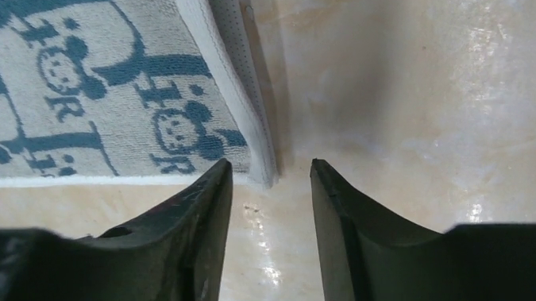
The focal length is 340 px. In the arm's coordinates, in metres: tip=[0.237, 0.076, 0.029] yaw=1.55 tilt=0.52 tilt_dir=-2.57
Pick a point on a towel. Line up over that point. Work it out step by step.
Towel: at (103, 93)
Where the gripper would land: (287, 142)
Error right in the image ~ -0.097 m
Error up in the image ~ 0.017 m
Image right, in the arm's axes = (cos(yaw), sin(yaw)) = (cos(1.55), sin(1.55)) = (0.021, 1.000)
Image up, in the arm's axes = (-sin(yaw), cos(yaw)) = (-1.000, 0.021)
Move = error right * image right + error up * image up = -0.097 * (0.021, 1.000) + 0.017 * (-1.000, 0.021) = (-0.019, -0.097) m
Goal = tip + move = (0.237, 0.076) + (-0.019, -0.097) = (0.218, -0.021) m
Distance to move = sqrt((-0.019)**2 + (-0.097)**2) = 0.099 m
Lined up already (within 0.02 m)? 0.099 >= 0.02, so no
